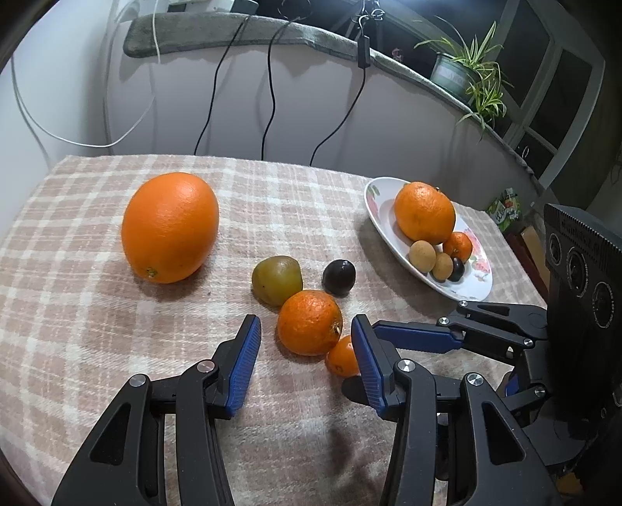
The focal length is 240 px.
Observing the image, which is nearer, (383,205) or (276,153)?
(383,205)

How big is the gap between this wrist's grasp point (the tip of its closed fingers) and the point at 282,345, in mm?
27

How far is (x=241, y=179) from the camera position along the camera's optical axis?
23.6 centimetres

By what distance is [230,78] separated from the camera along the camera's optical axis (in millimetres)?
311

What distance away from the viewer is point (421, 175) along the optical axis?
1.877 ft

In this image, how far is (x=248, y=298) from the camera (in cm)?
15.6

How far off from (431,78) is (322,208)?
0.589m

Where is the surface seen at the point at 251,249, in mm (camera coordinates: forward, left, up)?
(184, 43, 7)

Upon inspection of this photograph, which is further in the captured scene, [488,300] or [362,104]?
[362,104]

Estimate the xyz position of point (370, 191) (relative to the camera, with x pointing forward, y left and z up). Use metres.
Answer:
(0.240, -0.068, 0.071)

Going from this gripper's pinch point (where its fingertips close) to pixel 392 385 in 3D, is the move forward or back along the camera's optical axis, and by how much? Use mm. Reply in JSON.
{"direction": "back", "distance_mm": 61}

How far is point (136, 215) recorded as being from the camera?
107 mm

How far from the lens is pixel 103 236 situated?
0.469ft

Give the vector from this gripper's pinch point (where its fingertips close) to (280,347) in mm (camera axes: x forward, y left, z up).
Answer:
(11, 16, -21)

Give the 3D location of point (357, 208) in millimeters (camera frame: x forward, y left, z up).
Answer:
(266, -59, 57)

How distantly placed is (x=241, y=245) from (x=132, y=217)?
91 mm

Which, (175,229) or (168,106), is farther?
(168,106)

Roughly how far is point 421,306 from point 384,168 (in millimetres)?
440

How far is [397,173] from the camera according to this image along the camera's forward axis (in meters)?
0.556

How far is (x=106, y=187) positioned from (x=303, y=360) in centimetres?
24.7

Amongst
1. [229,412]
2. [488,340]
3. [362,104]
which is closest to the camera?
[229,412]

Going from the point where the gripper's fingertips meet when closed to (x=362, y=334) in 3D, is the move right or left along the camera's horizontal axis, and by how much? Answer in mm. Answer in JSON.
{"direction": "right", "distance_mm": 25}

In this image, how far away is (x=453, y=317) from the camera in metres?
0.129

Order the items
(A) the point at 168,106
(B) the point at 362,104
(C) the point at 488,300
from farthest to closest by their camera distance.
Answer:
(B) the point at 362,104, (A) the point at 168,106, (C) the point at 488,300

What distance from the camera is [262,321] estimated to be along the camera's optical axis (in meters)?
0.149

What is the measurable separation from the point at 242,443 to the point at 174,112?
48.2 centimetres

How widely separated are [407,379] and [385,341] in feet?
0.106
